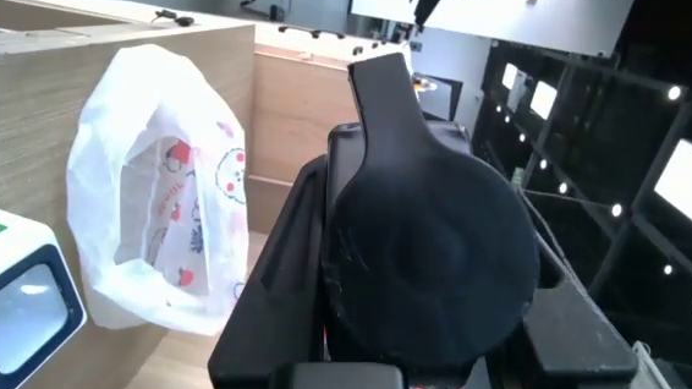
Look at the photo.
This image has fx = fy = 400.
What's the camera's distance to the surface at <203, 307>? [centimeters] Close to 54.6 centimeters.
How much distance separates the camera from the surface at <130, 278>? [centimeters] Maybe 47.5 centimeters.
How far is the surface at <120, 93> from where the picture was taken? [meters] 0.403 meters, roughly.
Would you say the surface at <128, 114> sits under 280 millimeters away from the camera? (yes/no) no
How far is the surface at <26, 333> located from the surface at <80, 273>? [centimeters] ~14.4 centimeters
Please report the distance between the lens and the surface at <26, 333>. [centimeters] Around 31.9 centimeters.
